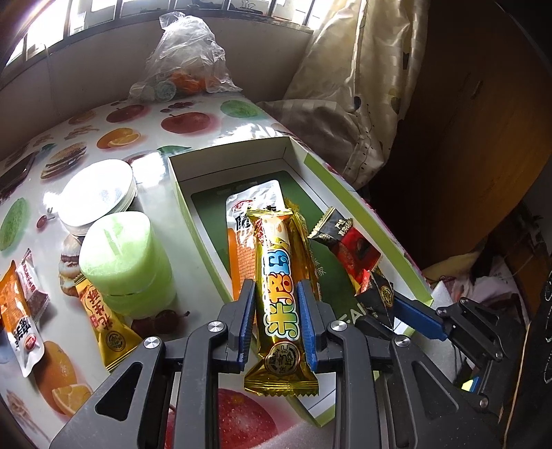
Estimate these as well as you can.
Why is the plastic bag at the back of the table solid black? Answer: The plastic bag at the back of the table isn't black; it is clear and see-through.
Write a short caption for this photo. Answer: A black gripper holds a shiny gold snack bar over an open box on a table covered with a food-print cloth.
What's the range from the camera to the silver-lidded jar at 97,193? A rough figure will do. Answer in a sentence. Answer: It's about 11 cm away.
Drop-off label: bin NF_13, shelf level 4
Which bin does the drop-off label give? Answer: The label gives bin NF_13.
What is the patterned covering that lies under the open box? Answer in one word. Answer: Tablecloth
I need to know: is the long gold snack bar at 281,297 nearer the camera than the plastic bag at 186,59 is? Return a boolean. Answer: true
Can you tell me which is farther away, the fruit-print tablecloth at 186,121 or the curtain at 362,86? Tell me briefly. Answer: The curtain, by depth.
